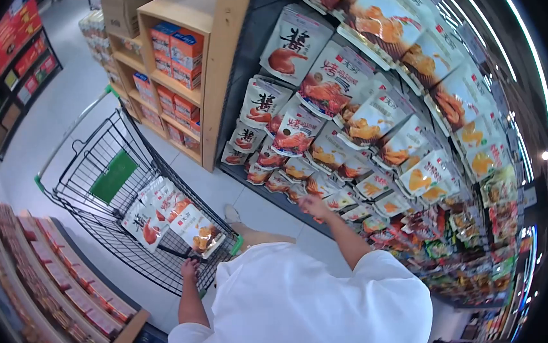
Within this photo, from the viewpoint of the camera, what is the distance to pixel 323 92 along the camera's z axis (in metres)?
0.589

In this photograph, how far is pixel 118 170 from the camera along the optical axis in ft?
2.292

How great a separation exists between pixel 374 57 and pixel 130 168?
1.037 meters

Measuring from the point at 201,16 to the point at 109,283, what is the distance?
60.93 inches

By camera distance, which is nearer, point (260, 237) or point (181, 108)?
point (260, 237)

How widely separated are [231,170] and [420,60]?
1327mm

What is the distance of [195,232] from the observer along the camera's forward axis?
0.856 meters

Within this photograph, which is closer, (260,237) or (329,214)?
(329,214)

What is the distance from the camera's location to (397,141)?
60.7 cm

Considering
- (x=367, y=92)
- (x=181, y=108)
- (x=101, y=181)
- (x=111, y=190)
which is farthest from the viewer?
(x=181, y=108)

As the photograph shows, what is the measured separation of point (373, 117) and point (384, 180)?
1.479 ft

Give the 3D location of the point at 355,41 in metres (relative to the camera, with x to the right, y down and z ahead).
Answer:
(0.196, -0.305, 0.363)

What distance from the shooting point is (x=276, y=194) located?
1.481 metres

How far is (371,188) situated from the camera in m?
0.948

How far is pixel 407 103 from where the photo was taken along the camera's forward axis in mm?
439

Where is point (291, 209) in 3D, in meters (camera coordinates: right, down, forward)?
(0.136, 0.296, 1.536)

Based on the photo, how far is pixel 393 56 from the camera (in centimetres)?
35.5

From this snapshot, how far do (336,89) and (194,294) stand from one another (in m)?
0.806

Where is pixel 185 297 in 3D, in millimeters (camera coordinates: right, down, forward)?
(-271, 393, 479)

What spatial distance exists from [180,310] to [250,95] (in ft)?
2.647

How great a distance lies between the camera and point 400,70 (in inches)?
17.06

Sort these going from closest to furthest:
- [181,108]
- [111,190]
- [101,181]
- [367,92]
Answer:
[367,92], [101,181], [111,190], [181,108]

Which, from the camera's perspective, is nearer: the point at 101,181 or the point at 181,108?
the point at 101,181
